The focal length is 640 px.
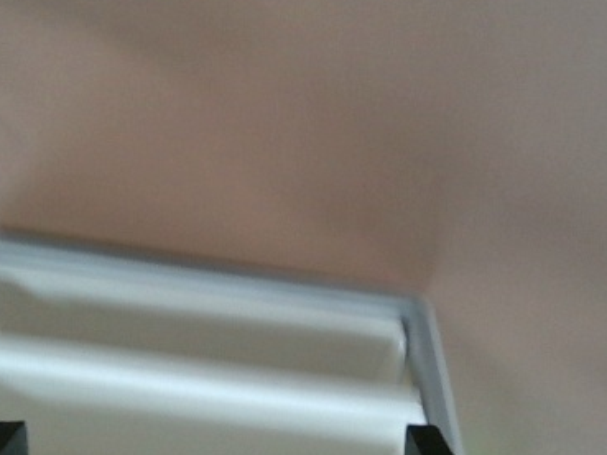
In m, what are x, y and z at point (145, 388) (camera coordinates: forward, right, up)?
(0.326, -0.082, -0.083)

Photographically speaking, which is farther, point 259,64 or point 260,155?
point 260,155

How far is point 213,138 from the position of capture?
1.091 feet

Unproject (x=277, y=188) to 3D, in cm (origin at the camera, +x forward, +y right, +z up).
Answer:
(35.2, -1.5, 2.2)

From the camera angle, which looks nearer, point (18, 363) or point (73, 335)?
point (18, 363)

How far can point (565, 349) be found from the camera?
0.429 meters

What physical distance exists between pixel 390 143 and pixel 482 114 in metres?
0.047

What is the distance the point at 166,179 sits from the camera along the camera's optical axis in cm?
35.0

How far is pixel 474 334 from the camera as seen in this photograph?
0.423 metres

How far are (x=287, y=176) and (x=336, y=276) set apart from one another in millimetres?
80

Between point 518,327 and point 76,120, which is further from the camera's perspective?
point 518,327

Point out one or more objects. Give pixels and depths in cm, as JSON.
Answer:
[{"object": "drawer fronts", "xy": [170, 391], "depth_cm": 32.7}]

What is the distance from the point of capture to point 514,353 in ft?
1.424

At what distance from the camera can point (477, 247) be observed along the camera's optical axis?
375 millimetres

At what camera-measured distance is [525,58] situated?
30.1cm

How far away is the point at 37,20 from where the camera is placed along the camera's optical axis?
0.957 ft

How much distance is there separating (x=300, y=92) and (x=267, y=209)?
0.076m

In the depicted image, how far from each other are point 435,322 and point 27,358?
0.774 ft
